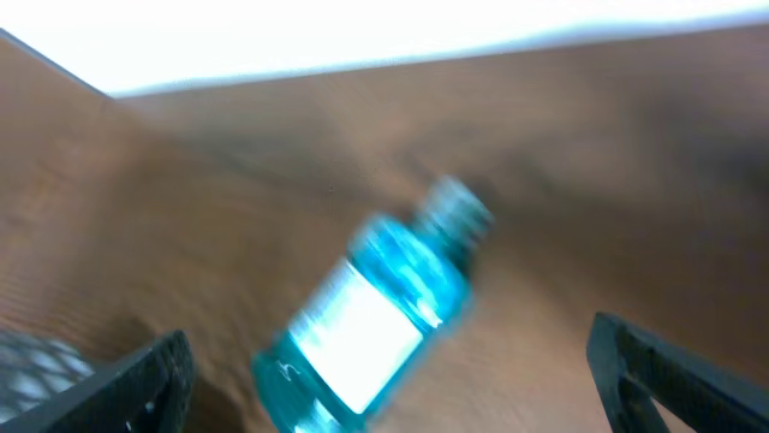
What is the depth gap between the gripper fingertips and the blue mouthwash bottle, along the approach direction only?
Approx. 0.109 m.

how far sideways is the blue mouthwash bottle from the tool tip
Right by 0.005 m.

